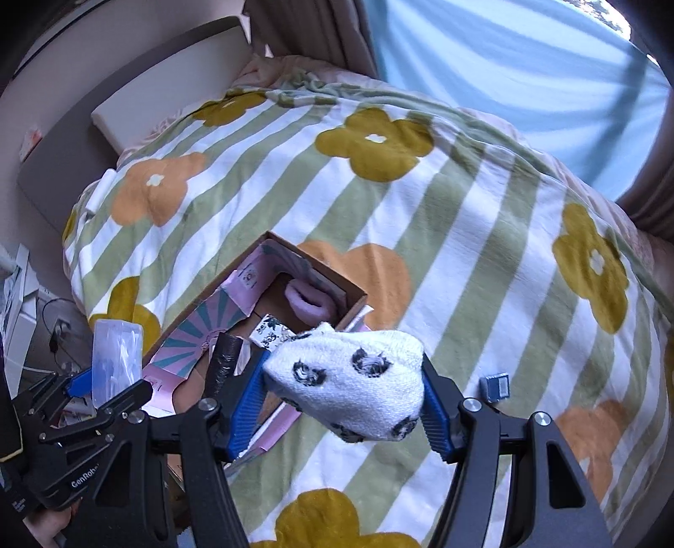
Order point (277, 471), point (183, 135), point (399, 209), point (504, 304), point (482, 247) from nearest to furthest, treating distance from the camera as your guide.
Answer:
point (277, 471) < point (504, 304) < point (482, 247) < point (399, 209) < point (183, 135)

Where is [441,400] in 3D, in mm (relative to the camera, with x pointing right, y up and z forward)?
(35, -38, 76)

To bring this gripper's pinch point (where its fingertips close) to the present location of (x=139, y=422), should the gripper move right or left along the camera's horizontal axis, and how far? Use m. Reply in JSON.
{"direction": "left", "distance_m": 0.065}

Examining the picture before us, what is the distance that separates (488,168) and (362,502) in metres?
0.656

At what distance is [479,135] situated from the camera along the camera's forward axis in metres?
0.472

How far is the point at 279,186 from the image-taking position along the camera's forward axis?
48.6cm

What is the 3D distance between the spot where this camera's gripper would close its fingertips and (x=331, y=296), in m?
0.219

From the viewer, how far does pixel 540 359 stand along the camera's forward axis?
1.022 ft

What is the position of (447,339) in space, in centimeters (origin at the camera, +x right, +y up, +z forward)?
(16.6, -7.7, 35.8)

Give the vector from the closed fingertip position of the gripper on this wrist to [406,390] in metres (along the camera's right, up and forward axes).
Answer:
(0.023, 0.001, -0.048)

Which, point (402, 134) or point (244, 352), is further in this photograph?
point (402, 134)

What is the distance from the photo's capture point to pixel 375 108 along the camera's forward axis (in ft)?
1.853

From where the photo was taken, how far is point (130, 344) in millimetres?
152

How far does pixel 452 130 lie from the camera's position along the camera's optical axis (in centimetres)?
47.3

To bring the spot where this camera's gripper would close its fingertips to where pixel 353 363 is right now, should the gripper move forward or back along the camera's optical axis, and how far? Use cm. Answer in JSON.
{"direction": "back", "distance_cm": 4.2}

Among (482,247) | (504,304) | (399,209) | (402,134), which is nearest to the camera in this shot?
(504,304)

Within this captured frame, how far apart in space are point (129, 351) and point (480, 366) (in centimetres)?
43.0

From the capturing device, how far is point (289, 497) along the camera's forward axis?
0.853 feet

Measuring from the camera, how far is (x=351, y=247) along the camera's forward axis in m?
0.431

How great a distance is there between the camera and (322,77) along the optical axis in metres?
0.676

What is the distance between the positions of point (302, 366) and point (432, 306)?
32.9 cm

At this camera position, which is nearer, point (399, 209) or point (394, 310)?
point (394, 310)

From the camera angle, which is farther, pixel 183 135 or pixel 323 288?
pixel 183 135

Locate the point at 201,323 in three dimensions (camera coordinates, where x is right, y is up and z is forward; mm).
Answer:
(-189, -50, 321)

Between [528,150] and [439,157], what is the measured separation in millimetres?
244

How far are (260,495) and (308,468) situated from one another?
0.084 meters

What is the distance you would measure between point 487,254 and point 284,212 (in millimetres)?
372
